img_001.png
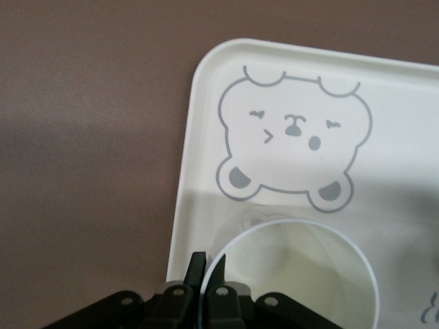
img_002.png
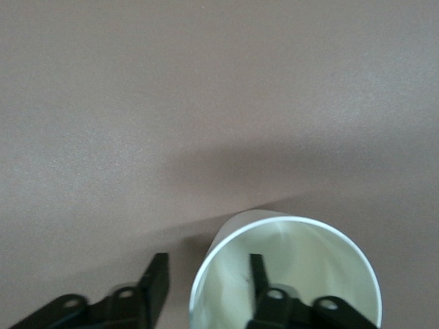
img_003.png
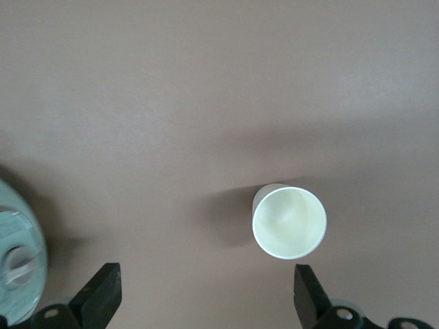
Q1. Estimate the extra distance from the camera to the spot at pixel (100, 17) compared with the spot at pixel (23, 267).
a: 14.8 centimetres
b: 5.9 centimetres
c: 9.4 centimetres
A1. b: 5.9 centimetres

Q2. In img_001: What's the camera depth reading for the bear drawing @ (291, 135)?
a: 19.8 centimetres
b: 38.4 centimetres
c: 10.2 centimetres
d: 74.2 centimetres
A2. a: 19.8 centimetres

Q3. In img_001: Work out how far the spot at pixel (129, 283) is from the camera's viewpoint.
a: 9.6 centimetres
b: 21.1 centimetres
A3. b: 21.1 centimetres

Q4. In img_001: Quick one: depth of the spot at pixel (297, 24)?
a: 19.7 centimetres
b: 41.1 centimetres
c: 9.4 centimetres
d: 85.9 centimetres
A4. a: 19.7 centimetres

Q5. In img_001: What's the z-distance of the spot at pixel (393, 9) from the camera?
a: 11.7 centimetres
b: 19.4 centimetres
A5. b: 19.4 centimetres

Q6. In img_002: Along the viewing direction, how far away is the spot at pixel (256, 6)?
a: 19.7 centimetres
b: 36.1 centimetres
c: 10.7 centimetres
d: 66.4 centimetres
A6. a: 19.7 centimetres

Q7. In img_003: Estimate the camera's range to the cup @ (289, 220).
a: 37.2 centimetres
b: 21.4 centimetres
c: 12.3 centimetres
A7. a: 37.2 centimetres

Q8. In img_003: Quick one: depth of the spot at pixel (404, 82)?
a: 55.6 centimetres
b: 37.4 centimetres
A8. b: 37.4 centimetres

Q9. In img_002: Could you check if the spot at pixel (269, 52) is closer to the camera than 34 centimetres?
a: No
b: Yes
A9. b: Yes

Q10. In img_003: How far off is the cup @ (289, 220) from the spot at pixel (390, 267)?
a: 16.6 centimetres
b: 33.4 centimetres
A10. a: 16.6 centimetres

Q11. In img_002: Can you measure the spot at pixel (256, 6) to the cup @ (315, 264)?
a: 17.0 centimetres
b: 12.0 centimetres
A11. a: 17.0 centimetres

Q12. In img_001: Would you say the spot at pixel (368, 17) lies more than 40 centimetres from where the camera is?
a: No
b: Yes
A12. a: No

